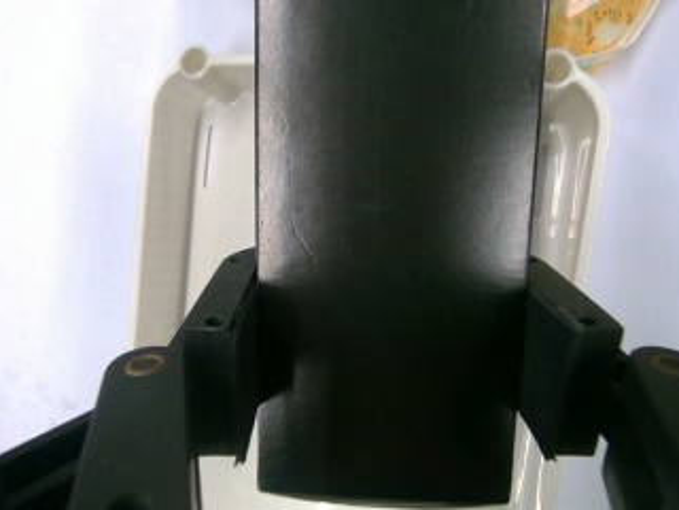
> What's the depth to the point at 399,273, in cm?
It's about 8.4 cm away.
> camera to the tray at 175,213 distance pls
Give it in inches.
Maybe 9.8 in.
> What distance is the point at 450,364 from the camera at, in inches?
About 3.3 in from the camera.
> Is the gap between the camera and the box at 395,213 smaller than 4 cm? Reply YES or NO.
NO.
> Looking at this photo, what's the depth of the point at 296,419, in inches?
3.4 in from the camera.
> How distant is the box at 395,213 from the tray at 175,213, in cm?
The distance is about 19.5 cm.
